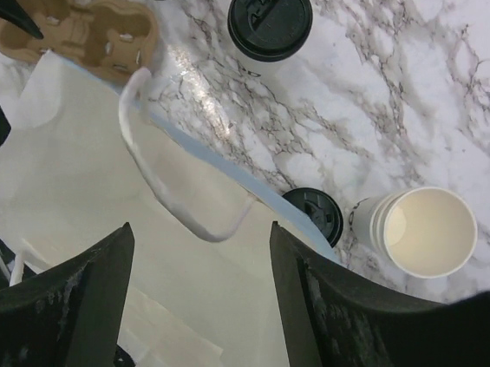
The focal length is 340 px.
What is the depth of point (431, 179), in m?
0.46
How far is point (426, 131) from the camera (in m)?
0.46
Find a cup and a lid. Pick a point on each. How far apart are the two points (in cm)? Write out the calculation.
Cup: at (421, 227), depth ≈ 36.0 cm
Lid: at (271, 11), depth ≈ 35.3 cm
Difference in the image plane ≈ 27.8 cm
Depth difference = 36.0 - 35.3 = 0.7 cm
Distance = sqrt(difference in the image plane^2 + depth difference^2) = sqrt(27.8^2 + 0.7^2) = 27.8 cm
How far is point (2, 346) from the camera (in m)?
0.06
